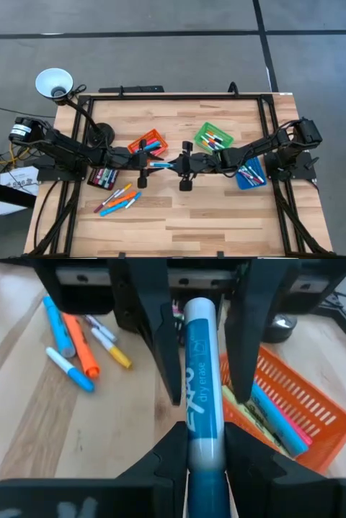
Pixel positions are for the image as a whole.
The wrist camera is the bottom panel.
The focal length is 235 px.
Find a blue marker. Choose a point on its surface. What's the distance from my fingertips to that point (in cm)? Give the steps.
Where the fingertips would meet: at (206, 429), depth ≈ 10.9 cm
Blue marker: at (200, 396), depth ≈ 10.1 cm
Forward = object depth - fingertip depth = 10.1 - 10.9 = -0.8 cm
Right of the fingertips ≈ -0.3 cm
Down from the fingertips ≈ -1.6 cm
Straight-line distance = √(forward² + right² + down²) = √((-0.8)² + (-0.3)² + (-1.6)²) = 1.8 cm
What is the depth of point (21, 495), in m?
0.04
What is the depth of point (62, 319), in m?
0.33
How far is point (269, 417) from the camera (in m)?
0.26
